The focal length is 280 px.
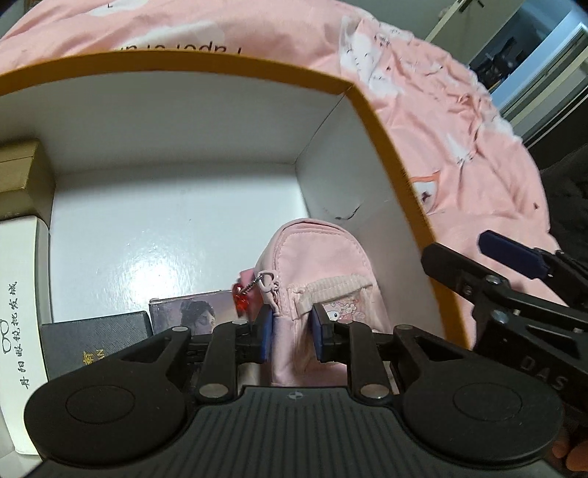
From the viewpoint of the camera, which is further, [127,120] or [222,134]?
[222,134]

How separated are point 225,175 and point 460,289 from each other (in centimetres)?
20.5

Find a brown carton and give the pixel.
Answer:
(21, 172)

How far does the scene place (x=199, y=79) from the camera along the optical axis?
144 millimetres

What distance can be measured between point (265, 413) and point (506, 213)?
1.470 ft

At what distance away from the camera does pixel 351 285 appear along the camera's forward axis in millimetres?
156

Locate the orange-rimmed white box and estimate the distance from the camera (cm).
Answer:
(362,144), 18.9 cm

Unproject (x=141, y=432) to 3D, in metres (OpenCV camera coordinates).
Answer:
(-0.033, 0.040, 0.041)

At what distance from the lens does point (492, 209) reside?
1.104ft

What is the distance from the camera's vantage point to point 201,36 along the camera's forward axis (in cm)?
23.4

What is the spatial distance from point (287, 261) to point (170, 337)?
0.264ft

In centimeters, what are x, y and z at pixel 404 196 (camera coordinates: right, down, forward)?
(7.0, -3.1, 16.5)

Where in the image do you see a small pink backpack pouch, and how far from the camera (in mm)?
(323,271), 159 mm

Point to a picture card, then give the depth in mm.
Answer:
(194, 312), 159 mm

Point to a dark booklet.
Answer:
[96,338]

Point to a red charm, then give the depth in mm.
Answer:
(241, 300), 166 mm

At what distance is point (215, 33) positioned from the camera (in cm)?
23.8

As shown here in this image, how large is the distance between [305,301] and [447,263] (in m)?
0.08

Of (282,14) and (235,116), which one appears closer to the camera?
(235,116)

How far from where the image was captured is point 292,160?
0.27 m

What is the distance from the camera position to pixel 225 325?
0.10 m

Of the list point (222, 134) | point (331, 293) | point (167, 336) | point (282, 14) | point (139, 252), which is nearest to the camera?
point (167, 336)

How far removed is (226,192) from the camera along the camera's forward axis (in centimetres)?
23.0
